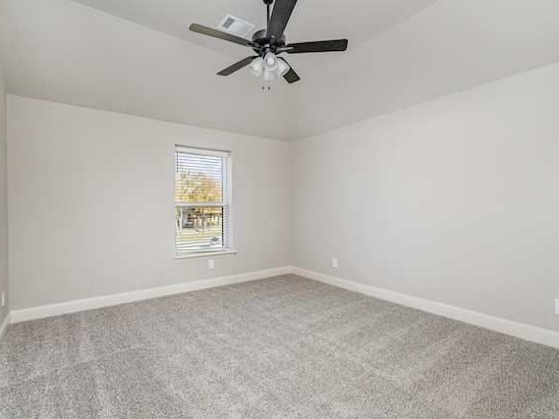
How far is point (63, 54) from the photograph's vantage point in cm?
283

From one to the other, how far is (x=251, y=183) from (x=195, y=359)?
3029 millimetres

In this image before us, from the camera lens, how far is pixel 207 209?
4584 millimetres

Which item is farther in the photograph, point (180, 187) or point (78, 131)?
point (180, 187)

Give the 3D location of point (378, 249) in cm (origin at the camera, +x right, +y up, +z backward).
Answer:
(131, -53, -396)

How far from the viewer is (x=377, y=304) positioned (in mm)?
3651

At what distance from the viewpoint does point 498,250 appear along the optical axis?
2880 mm

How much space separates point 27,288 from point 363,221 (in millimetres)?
4022

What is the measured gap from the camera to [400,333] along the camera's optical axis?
283 cm

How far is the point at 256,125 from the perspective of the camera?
466 centimetres

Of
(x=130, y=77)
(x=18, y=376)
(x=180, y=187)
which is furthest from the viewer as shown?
(x=180, y=187)

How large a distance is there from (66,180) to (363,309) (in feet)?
12.1

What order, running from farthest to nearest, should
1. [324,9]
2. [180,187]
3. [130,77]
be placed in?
[180,187] → [130,77] → [324,9]

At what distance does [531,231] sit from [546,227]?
114 millimetres

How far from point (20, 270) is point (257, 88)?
3447mm

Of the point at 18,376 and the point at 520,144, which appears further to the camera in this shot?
the point at 520,144

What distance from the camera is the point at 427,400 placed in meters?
1.84

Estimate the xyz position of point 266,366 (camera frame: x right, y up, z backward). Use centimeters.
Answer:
(-10, -118, -225)

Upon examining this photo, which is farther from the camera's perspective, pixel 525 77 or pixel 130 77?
pixel 130 77

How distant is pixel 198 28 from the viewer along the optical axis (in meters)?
2.09

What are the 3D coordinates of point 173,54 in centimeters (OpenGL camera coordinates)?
(-112, 164, -314)

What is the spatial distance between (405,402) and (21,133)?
13.8ft

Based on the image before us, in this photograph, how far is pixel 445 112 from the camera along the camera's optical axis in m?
3.24
